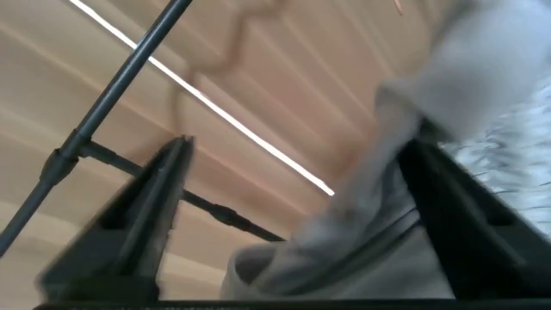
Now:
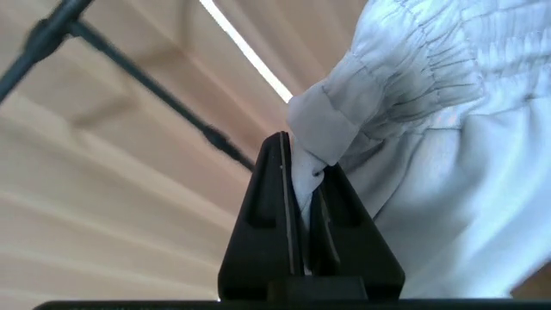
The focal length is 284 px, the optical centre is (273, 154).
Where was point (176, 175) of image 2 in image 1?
[187, 252]
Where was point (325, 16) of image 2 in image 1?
[300, 81]
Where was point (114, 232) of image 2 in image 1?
out of view
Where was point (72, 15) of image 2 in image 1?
[83, 141]
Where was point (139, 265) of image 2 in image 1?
out of view
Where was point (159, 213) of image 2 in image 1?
[175, 292]
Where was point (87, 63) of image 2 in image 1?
[90, 166]
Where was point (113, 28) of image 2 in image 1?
[112, 132]
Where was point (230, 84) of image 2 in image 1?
[225, 156]
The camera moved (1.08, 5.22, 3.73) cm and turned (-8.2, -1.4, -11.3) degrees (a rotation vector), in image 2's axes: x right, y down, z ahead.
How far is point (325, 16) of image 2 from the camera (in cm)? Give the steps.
Same point in image 1: (300, 81)
Lens distortion: small
Corrected for the turn = (300, 81) rotated by (8.2, 1.4, 11.3) degrees = (327, 44)
Disparity in y = 44 − 16 = 28 px
Pixels from centre = 44 − 154 = -110 px
Depth = (focal length × move down − pixels from centre × move ahead) ÷ disparity = (284 × 5.22 − (-110) × 3.73) ÷ 28 = (1482.48 − (-410.3)) ÷ 28 = 1892.78 ÷ 28 = 67.6 cm
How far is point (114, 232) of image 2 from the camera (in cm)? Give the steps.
Same point in image 1: out of view, so can't triangulate
Depth ≈ 85.7 cm
